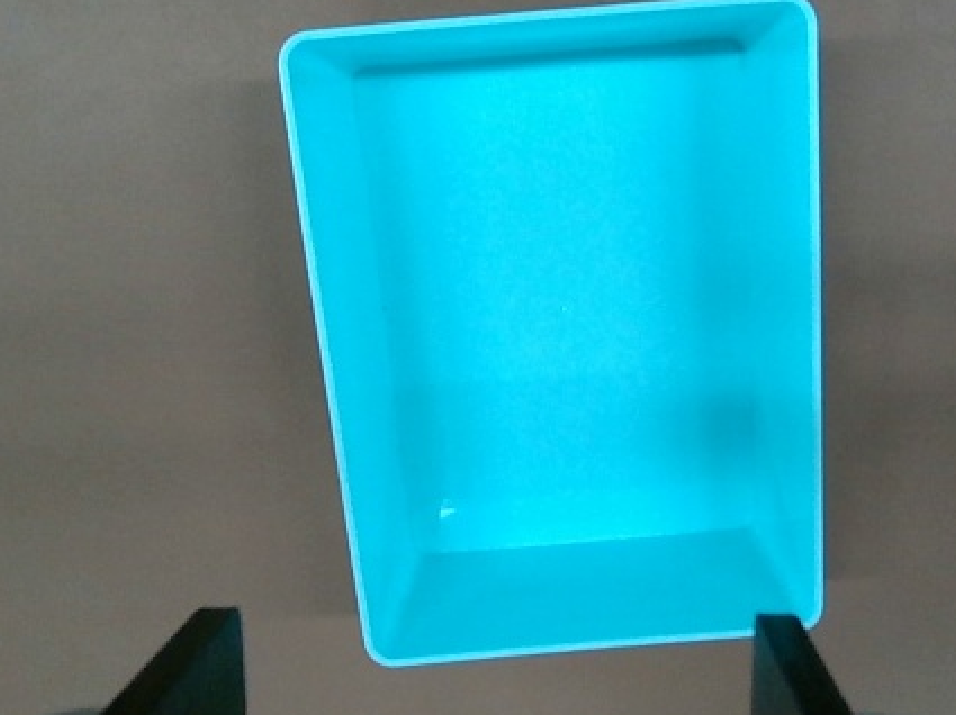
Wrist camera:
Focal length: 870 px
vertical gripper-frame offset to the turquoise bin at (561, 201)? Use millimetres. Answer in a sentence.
In the gripper frame, the vertical correction needed to align with the turquoise bin at (561, 201) is 85 mm up.
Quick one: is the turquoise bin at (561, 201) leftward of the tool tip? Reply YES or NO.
NO.
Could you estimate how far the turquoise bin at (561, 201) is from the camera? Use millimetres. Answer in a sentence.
The range from the camera to the turquoise bin at (561, 201) is 441 mm.
